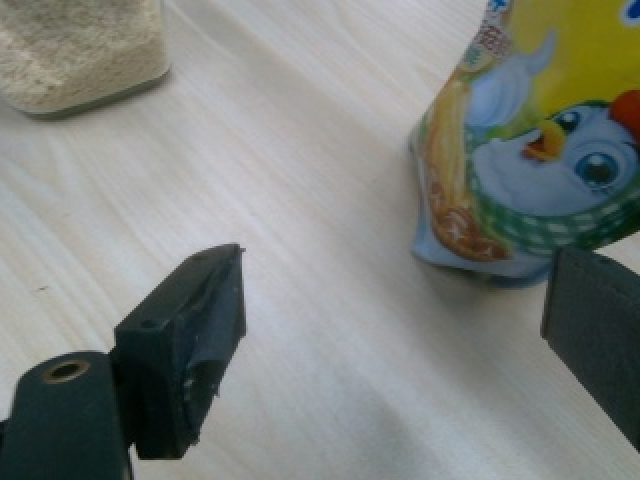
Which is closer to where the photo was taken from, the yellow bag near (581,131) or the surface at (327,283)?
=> the yellow bag near (581,131)
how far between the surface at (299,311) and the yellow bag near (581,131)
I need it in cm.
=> 10.8 cm
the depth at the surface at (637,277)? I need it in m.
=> 0.078 m
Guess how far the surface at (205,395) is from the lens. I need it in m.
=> 0.075 m
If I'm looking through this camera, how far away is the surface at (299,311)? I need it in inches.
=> 6.4 in
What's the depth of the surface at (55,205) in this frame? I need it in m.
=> 0.173 m
